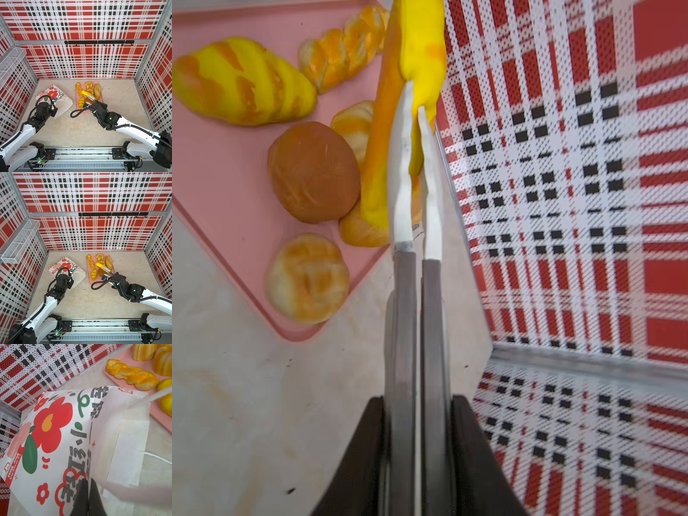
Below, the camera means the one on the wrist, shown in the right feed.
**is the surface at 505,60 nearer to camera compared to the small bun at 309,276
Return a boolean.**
false

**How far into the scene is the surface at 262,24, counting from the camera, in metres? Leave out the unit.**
0.265

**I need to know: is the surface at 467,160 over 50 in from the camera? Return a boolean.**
false

